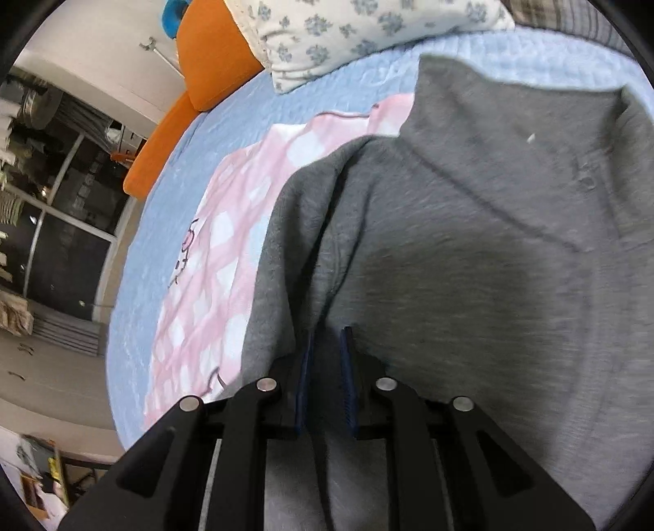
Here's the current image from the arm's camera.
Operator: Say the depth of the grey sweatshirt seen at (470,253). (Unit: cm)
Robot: 9.8 cm
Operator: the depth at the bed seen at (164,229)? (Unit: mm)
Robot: 480 mm
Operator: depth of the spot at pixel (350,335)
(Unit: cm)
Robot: 11.2 cm
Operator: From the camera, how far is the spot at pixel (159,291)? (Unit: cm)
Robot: 39.0 cm
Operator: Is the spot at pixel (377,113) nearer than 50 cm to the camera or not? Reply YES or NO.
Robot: YES
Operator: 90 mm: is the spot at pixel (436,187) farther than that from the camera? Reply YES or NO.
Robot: YES
